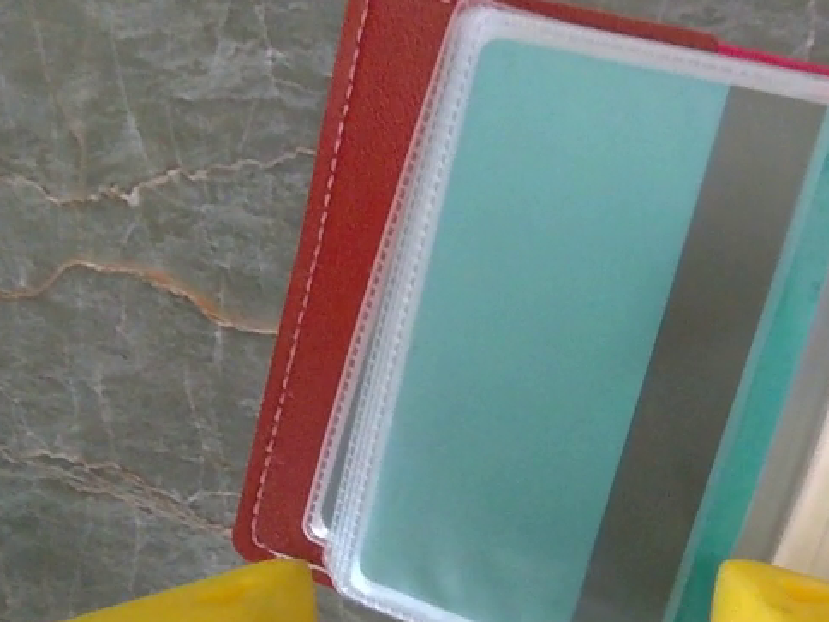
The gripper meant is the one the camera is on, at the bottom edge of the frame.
- How far in front of the end effector tip, along its axis, is the red card holder at (321,278)? Roughly is fine. Spell it out.
- Four centimetres
- Which side of the fingers is the red card holder at (321,278) on, and how far over? Roughly is fine. Spell it out.
- Left: three centimetres
